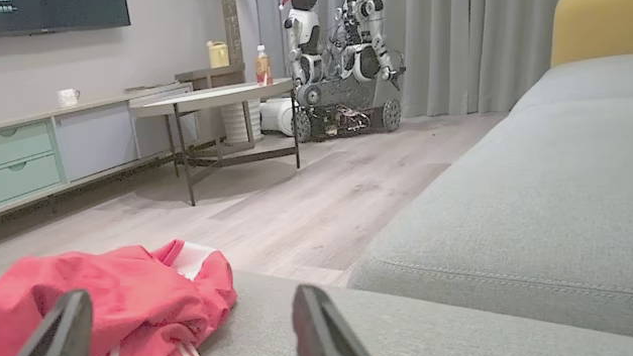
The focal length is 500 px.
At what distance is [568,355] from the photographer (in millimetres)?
365

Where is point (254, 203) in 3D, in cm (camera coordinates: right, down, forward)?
(-25.9, 10.5, 215.8)

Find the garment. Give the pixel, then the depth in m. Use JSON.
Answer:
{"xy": [147, 308], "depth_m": 0.327}

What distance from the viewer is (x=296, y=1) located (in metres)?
3.79

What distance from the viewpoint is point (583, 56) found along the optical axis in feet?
8.87

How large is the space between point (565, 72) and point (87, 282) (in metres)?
2.19

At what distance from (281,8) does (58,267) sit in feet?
12.60

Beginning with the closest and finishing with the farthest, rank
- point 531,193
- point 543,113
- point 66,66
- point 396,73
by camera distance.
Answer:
point 531,193
point 543,113
point 66,66
point 396,73

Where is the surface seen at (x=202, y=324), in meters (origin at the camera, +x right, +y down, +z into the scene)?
(-0.083, 0.110, 0.360)

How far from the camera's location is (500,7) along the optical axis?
140.72 inches

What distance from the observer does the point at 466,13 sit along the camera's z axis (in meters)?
3.65

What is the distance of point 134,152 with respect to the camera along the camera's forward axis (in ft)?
8.52

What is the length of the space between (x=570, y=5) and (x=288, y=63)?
185.4 cm

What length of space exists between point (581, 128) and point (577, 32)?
1812 mm

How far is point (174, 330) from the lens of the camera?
1.113 ft

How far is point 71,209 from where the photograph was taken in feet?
7.77

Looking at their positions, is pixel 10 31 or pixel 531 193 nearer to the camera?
pixel 531 193

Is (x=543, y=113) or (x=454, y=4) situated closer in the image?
(x=543, y=113)
